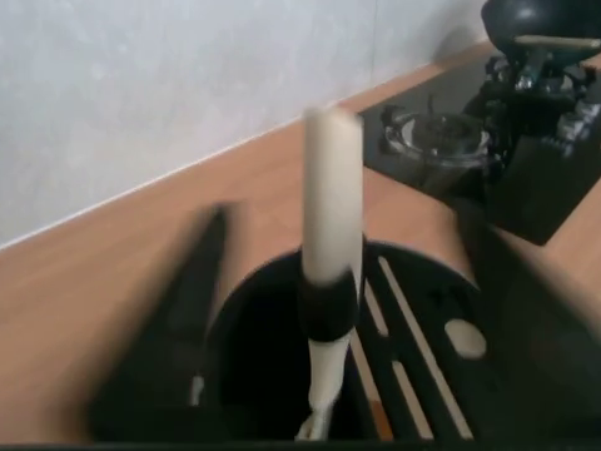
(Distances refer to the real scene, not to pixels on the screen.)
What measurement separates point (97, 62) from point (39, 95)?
0.08 metres

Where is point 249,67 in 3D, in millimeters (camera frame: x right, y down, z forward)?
(-87, -272, 704)

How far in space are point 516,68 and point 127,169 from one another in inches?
28.10

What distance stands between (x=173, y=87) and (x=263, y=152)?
179 millimetres

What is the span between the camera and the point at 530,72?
66.0 cm

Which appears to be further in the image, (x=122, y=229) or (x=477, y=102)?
(x=477, y=102)

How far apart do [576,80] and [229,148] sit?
676 millimetres

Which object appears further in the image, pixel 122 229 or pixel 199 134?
pixel 199 134

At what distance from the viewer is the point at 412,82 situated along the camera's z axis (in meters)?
0.94

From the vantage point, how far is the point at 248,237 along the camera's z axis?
53.4 centimetres

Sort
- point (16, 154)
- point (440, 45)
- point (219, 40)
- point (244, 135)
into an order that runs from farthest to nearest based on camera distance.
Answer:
point (440, 45) > point (244, 135) > point (219, 40) > point (16, 154)

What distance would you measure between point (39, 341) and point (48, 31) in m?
0.35

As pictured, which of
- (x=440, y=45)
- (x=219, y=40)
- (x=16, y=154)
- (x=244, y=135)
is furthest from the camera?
(x=440, y=45)

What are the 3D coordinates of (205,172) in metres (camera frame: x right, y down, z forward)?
(-0.155, -0.087, 0.673)

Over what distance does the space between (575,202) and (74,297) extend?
658mm

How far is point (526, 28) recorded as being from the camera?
867 millimetres

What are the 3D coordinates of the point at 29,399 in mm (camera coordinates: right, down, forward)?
(-241, 154, 366)

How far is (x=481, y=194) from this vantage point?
583 mm

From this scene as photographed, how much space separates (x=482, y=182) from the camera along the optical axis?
60.9 cm

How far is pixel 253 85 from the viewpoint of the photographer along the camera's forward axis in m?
0.73

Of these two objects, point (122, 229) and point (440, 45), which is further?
point (440, 45)

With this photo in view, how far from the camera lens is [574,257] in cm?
49.4

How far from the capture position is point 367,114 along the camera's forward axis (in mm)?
822
